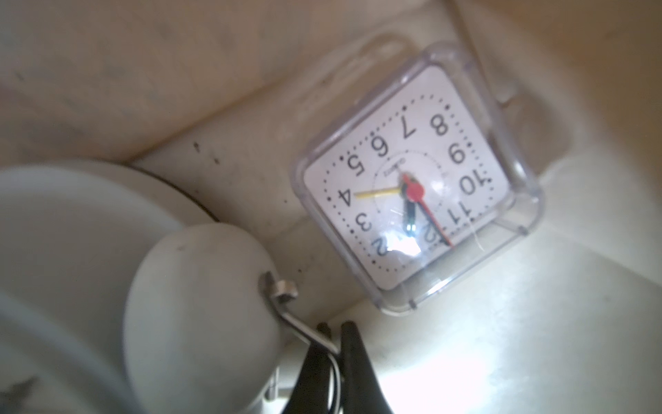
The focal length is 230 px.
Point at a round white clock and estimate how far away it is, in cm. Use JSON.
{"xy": [414, 183], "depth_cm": 8.9}
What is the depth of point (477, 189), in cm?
8.6
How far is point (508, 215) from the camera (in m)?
0.086
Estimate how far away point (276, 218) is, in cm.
9.9
